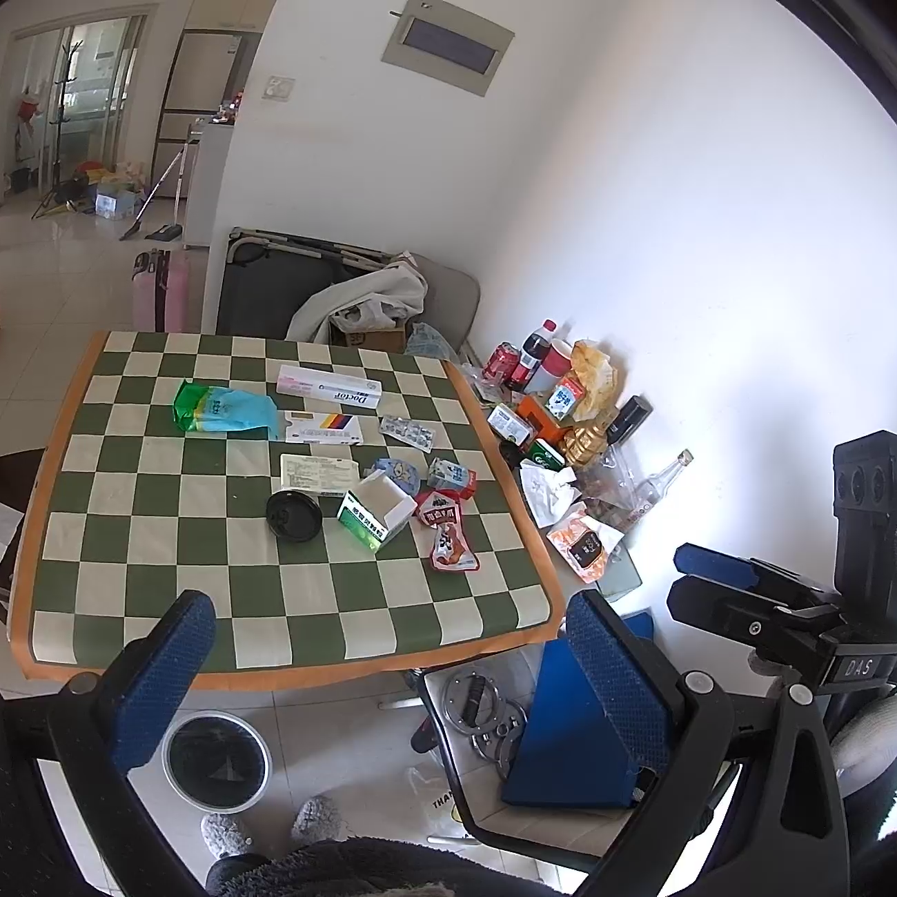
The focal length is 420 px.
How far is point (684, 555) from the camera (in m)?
0.21
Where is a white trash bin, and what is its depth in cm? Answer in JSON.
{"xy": [216, 760], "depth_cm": 82.2}
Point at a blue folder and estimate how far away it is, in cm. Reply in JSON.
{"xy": [580, 725], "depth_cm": 69.5}
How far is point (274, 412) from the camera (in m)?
0.74
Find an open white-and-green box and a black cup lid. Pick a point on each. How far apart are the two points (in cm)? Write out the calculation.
Open white-and-green box: at (377, 515), depth ≈ 60.7 cm
Black cup lid: at (294, 516), depth ≈ 63.8 cm
Difference across the image ≈ 12.9 cm
Depth difference = 63.8 - 60.7 = 3.1 cm
Total distance = sqrt(difference across the image^2 + depth difference^2) = sqrt(12.9^2 + 3.1^2) = 13.3 cm
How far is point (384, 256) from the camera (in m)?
1.45
